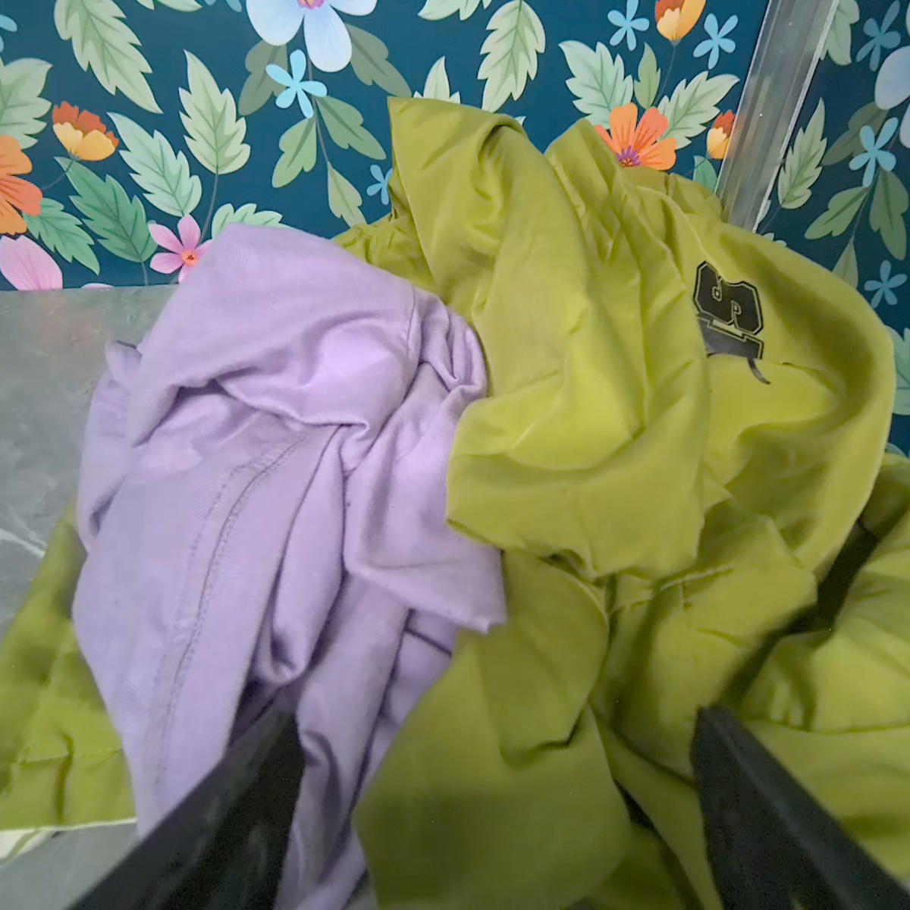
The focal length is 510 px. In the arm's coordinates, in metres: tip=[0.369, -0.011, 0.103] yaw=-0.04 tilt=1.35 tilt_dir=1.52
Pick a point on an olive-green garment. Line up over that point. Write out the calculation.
Olive-green garment: at (600, 378)
Going straight down, the gripper lands at: (487, 777)
Gap right in the image ≈ 0.029 m
Gap up in the image ≈ 0.072 m
Image right, in the arm's axes = (cos(yaw), sin(yaw)) = (cos(-0.04), sin(-0.04)) = (0.999, -0.040)
Image up, in the arm's axes = (-sin(yaw), cos(yaw)) = (0.040, 0.999)
Move = gap right × image right + gap up × image up = 0.029 × (0.999, -0.040) + 0.072 × (0.040, 0.999) = (0.032, 0.071) m
Target = tip + move = (0.369, -0.011) + (0.032, 0.071) = (0.401, 0.060) m
Distance to move = √(0.032² + 0.071²) = 0.078 m
Lined up before moving (within 0.02 m)? 0.078 ≥ 0.02, so no
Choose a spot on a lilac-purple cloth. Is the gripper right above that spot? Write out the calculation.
Lilac-purple cloth: at (268, 440)
Going straight down, the gripper lands at: (487, 777)
Gap right in the image ≈ -0.076 m
Gap up in the image ≈ 0.097 m
Image right, in the arm's axes = (cos(yaw), sin(yaw)) = (cos(-0.04), sin(-0.04)) = (0.999, -0.040)
Image up, in the arm's axes = (-sin(yaw), cos(yaw)) = (0.040, 0.999)
Move = gap right × image right + gap up × image up = -0.076 × (0.999, -0.040) + 0.097 × (0.040, 0.999) = (-0.072, 0.100) m
Target = tip + move = (0.369, -0.011) + (-0.072, 0.100) = (0.297, 0.089) m
Distance to move = √((-0.072)² + 0.100²) = 0.123 m
Lined up (within 0.02 m)? 0.123 ≥ 0.02, so no
